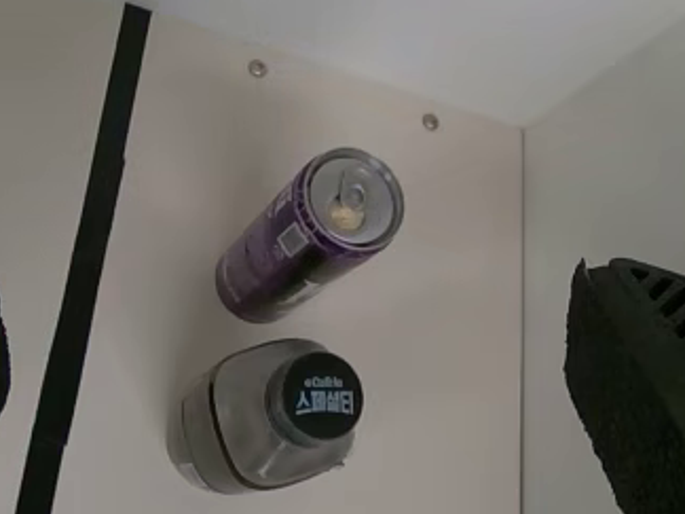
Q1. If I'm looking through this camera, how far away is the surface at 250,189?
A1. Estimated at 0.56 m.

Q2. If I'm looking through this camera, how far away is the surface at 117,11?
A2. Estimated at 0.55 m.

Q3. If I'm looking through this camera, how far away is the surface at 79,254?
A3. Estimated at 0.50 m.

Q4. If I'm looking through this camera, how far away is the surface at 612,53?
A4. Estimated at 0.57 m.

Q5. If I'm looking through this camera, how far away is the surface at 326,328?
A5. Estimated at 0.55 m.

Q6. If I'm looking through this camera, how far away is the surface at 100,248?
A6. Estimated at 0.50 m.

